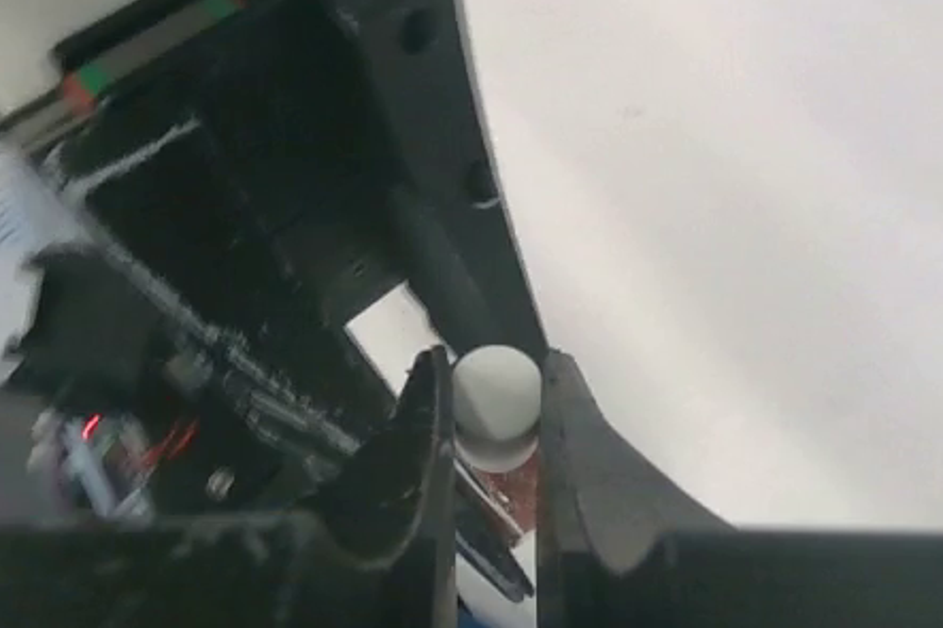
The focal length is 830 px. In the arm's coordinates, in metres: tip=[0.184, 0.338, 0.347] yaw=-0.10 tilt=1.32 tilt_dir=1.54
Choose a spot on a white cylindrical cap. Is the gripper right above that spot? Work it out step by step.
White cylindrical cap: at (499, 386)
Where the gripper would land: (668, 551)
Error right in the image: about 0.004 m
Error up in the image: about -0.008 m (as if seen from straight overhead; perspective puts the point's pixel above the landing spot)
Image right, in the arm's axes = (cos(yaw), sin(yaw)) = (cos(-0.10), sin(-0.10)) = (0.995, -0.100)
Image up, in the arm's axes = (-sin(yaw), cos(yaw)) = (0.100, 0.995)
Move = error right * image right + error up * image up = 0.004 * (0.995, -0.100) + (-0.008) * (0.100, 0.995) = (0.003, -0.008) m
Goal = tip + move = (0.184, 0.338) + (0.003, -0.008) = (0.187, 0.330) m
Length of the move = sqrt(0.003^2 + (-0.008)^2) = 0.009 m
Lined up (within 0.02 m)? 0.009 < 0.02, so yes
